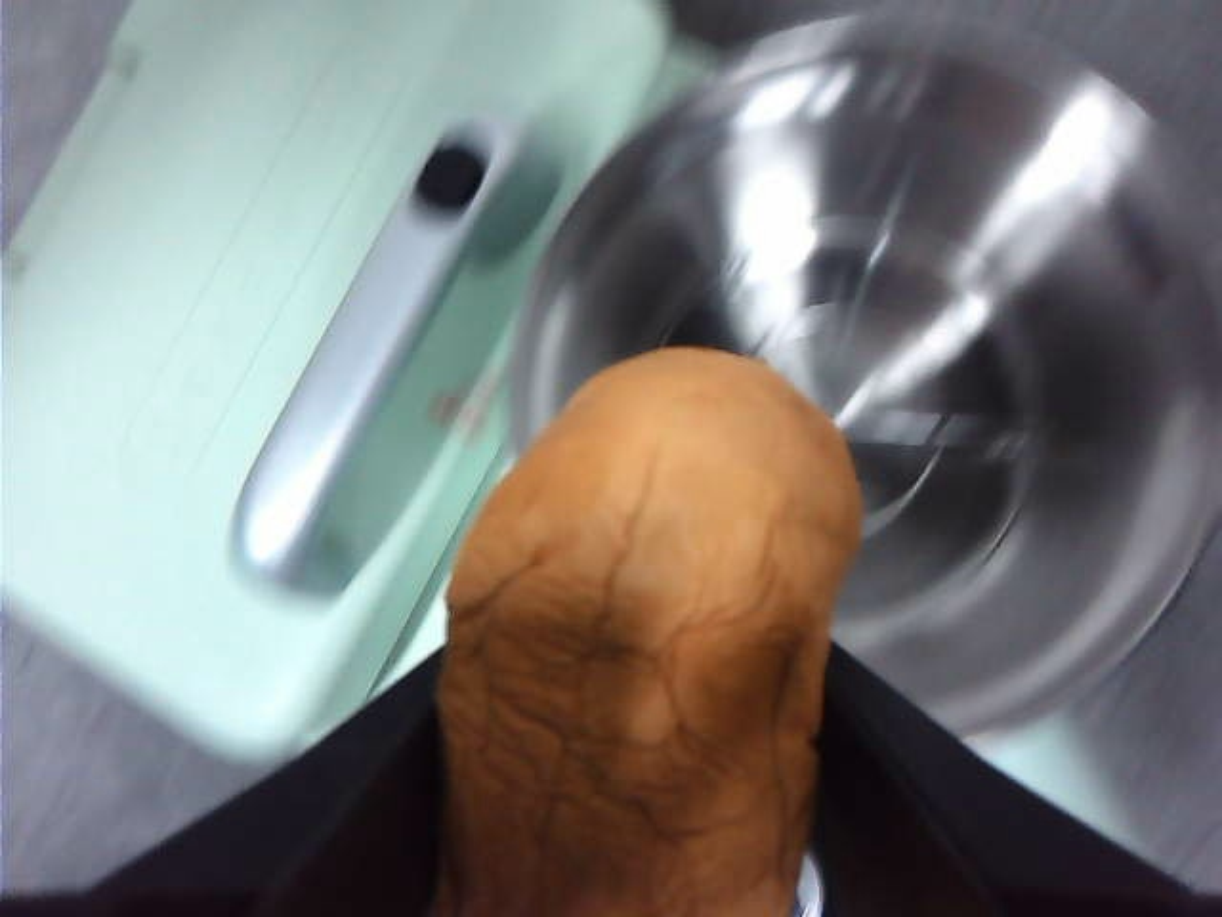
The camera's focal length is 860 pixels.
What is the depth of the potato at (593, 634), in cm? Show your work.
Real span ≈ 4.2 cm
Edge pixels: (449, 619), (825, 660)
Span in the image = √((825 − 449)² + (660 − 619)²) = 378 px
Depth = focal length × real span / span in the image = 860 × 4.2 / 378 = 9.6 cm
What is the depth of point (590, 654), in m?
0.088
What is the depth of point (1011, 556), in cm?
20.8
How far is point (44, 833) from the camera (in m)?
0.344
